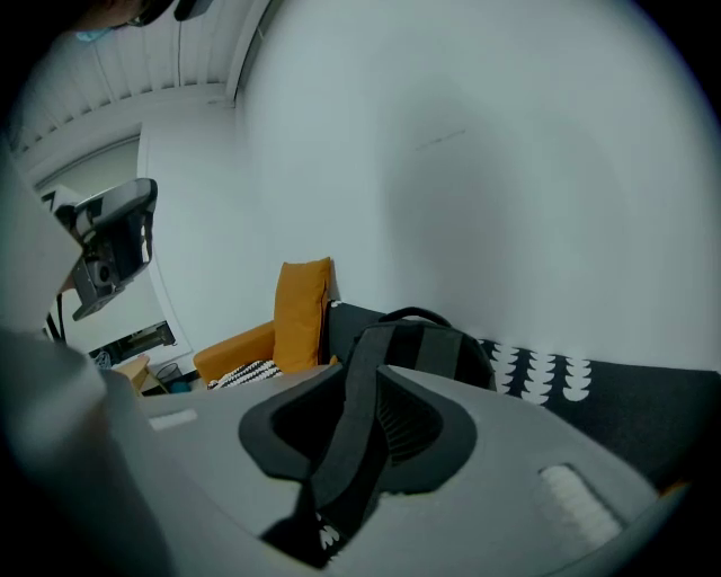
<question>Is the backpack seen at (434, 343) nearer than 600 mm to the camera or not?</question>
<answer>Yes</answer>
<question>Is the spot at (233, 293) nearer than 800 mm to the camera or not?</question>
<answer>No</answer>
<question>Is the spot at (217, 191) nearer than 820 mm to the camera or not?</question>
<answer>No</answer>
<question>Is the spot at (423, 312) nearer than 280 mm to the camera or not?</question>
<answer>No</answer>
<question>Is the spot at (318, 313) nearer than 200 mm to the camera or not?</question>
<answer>No</answer>
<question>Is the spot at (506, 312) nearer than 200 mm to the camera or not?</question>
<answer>No</answer>
